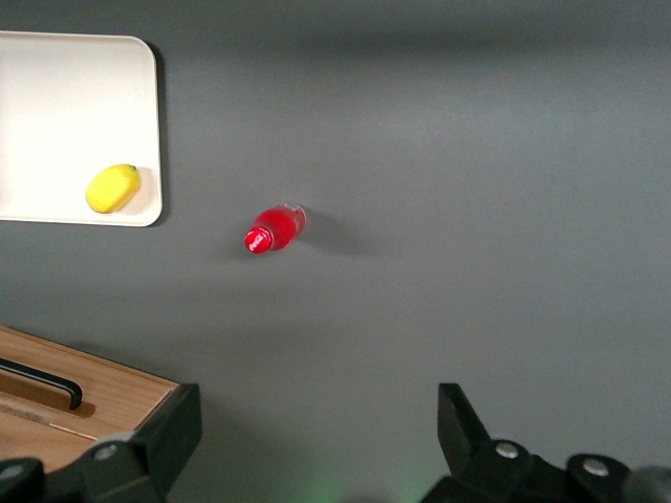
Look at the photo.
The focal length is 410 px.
Query: Need depth of the point at (340,48) from the camera. Reply in plain English.
Result: About 0.56 m from the camera.
Query: I'd like to know the distance between the point at (613,174) and the point at (340,48). Reply in plain English.
Result: Around 0.43 m.
Query: Guess how far the point at (220,449) is from the lens. Reply in plain English.
Result: Approximately 0.69 m.
Query: Length of the straight line joining the point at (308,99) and the point at (80,170)? Reply in plain English.
Result: Around 0.36 m, point to point.
